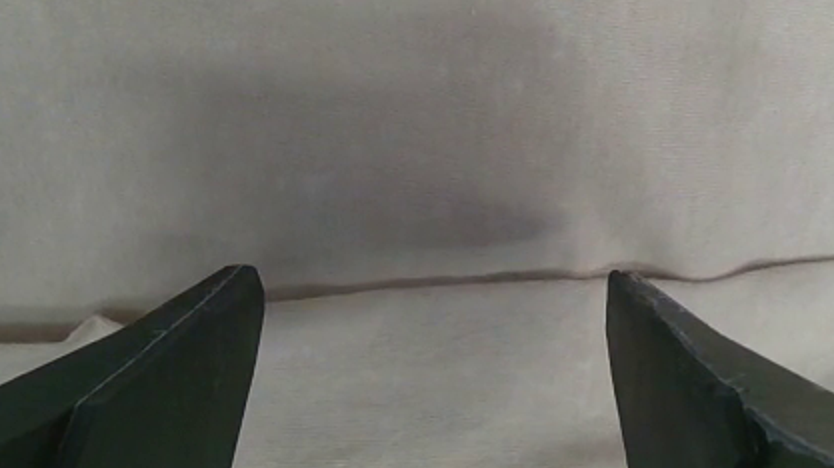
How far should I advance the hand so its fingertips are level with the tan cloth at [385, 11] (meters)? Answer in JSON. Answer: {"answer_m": 0.032}
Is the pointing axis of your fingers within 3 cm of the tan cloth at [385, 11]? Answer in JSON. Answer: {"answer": false}
